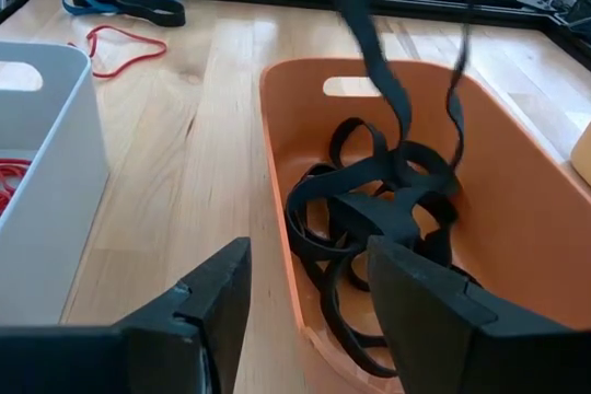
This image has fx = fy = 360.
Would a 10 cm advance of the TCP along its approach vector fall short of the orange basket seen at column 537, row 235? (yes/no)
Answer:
No.
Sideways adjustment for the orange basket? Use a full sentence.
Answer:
Laterally, the orange basket lies away from the gripper tips by 12.9 cm to the right.
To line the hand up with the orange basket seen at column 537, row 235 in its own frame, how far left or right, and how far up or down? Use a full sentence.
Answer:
The alignment correction needed for the orange basket seen at column 537, row 235 in the gripper's frame is 12.9 cm to the right and 2.9 cm down.
